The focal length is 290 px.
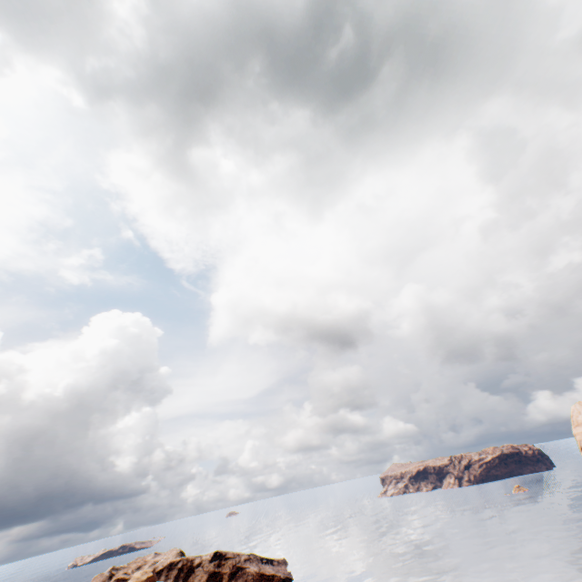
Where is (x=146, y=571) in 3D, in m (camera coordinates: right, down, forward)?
(-36.81, 71.64, 74.31)

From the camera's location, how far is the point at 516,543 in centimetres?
7038

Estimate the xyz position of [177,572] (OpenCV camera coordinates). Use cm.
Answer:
(-3044, 7568, 7825)

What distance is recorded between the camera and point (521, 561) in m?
60.6

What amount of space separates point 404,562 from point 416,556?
16.3 feet

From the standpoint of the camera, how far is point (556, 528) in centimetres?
7400

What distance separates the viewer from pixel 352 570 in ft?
247

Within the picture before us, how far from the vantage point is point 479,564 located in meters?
63.4

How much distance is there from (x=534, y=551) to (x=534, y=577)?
48.6 feet

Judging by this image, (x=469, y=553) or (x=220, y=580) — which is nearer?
(x=469, y=553)

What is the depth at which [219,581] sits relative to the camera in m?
76.1

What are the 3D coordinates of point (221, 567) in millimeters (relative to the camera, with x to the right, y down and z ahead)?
(-18751, 74638, 78438)

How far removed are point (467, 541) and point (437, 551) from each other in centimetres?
979

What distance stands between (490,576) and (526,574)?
6184 mm

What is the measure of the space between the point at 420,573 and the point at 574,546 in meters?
32.7

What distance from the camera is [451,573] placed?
62.0 metres

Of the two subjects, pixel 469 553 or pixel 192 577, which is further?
pixel 192 577

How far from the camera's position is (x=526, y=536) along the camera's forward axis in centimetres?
7275

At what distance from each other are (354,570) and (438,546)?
24.7 m

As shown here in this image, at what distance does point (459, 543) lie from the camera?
78375mm
